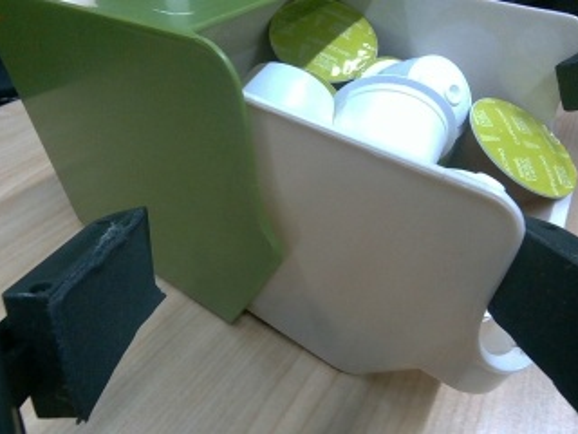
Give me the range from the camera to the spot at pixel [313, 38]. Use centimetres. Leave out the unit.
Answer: 18.3
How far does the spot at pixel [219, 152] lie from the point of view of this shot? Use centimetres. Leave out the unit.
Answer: 11.1
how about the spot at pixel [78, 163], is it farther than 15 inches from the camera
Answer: Nope.
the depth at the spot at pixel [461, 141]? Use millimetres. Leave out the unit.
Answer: 173
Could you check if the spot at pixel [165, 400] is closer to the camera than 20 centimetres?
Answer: Yep.
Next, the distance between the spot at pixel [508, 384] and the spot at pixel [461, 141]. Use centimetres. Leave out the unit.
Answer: 10.4
